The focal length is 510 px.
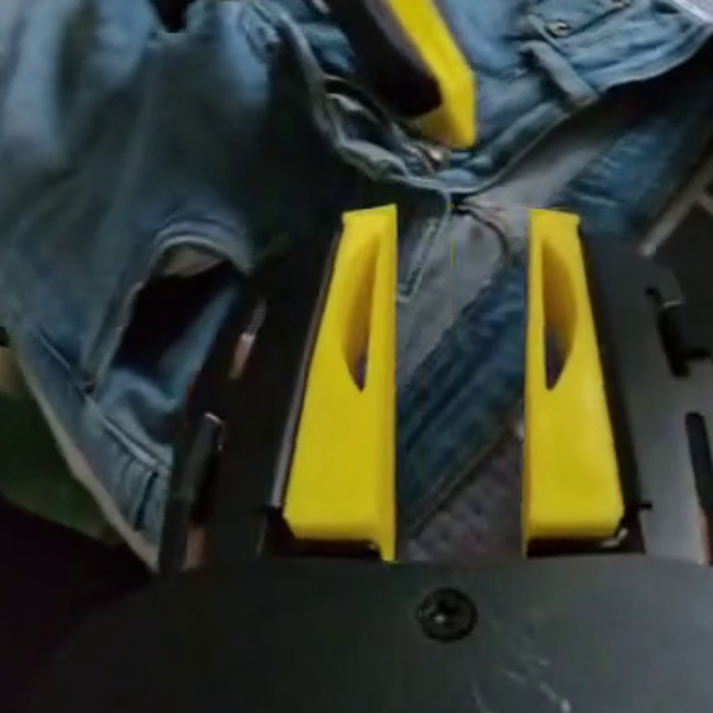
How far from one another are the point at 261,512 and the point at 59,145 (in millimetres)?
295

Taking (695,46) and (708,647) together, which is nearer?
(708,647)

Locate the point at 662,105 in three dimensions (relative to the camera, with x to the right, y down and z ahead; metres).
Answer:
(0.177, -0.142, 0.238)

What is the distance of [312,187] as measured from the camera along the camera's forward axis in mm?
226

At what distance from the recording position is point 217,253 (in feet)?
0.69

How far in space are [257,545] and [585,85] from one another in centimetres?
26.1

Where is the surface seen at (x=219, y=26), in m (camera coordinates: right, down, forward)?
(-0.085, -0.172, 0.243)

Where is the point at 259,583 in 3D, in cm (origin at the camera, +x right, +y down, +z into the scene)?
(-1.2, 2.6, 5.9)

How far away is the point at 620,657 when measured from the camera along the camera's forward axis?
0.05 meters

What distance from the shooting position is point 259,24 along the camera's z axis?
0.26 metres

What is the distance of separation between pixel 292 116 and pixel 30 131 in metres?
0.18

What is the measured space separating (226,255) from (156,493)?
0.347ft

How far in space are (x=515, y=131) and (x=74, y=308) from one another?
0.24 metres

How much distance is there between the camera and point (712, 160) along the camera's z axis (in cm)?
23.6

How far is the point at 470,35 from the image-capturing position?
26.0 cm

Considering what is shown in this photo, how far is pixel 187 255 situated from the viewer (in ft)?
0.70

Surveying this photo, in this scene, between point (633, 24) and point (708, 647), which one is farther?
point (633, 24)

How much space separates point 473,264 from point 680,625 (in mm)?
202

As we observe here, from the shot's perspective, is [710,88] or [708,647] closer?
[708,647]

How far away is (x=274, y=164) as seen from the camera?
22.6cm

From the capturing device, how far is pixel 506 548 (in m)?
0.21
